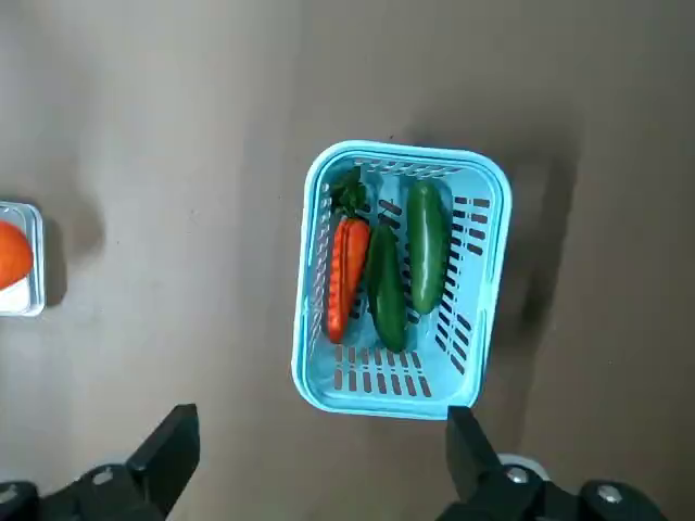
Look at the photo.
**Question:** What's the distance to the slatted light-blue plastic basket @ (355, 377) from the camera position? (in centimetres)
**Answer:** 48.6 centimetres

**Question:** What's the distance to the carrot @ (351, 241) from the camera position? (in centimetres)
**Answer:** 51.6 centimetres

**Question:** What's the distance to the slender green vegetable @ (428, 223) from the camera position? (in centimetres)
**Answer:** 51.8 centimetres

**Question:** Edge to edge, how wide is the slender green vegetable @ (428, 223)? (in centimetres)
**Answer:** 4.7 centimetres

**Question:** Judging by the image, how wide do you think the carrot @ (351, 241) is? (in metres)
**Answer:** 0.034 metres

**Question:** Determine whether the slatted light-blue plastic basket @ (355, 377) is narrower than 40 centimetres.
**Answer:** Yes

